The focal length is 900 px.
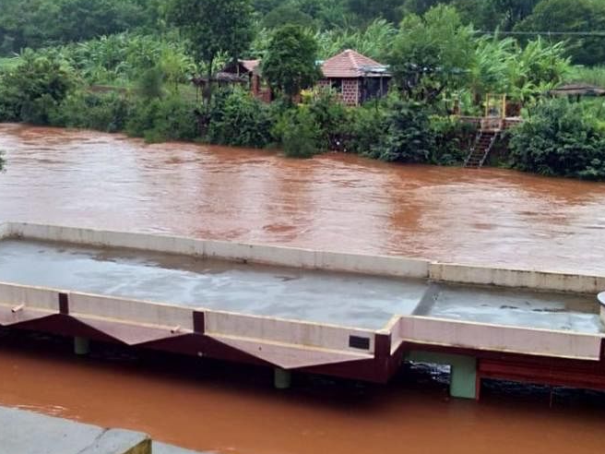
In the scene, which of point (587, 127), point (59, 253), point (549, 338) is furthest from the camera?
point (587, 127)

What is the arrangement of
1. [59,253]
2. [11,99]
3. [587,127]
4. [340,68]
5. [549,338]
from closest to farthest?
[549,338] → [59,253] → [587,127] → [340,68] → [11,99]

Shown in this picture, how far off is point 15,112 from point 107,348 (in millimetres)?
39177

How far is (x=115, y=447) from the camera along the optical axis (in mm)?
5001

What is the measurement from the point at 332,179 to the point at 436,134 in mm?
5916

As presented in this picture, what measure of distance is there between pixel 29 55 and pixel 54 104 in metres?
6.94

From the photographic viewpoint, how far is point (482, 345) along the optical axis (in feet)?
34.7

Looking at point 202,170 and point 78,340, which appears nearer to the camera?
point 78,340

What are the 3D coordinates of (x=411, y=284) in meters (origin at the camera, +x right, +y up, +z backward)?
(1.57, -0.83, -13.26)

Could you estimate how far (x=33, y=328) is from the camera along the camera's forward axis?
11.7 m

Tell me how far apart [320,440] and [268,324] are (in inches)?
56.4

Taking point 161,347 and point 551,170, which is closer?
point 161,347

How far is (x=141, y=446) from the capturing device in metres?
5.12

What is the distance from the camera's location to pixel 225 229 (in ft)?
72.4

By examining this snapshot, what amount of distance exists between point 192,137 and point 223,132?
1.88 meters

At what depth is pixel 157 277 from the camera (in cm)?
1352

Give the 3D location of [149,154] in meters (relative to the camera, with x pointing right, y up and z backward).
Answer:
(-6.22, 2.95, -36.35)

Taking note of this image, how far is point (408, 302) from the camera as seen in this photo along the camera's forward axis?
40.3 feet

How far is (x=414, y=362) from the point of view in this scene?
458 inches

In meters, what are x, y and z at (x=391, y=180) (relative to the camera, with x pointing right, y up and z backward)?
(2.96, 1.56, -30.61)

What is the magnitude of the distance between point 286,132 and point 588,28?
23.8 m

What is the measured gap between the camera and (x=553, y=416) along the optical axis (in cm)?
1092
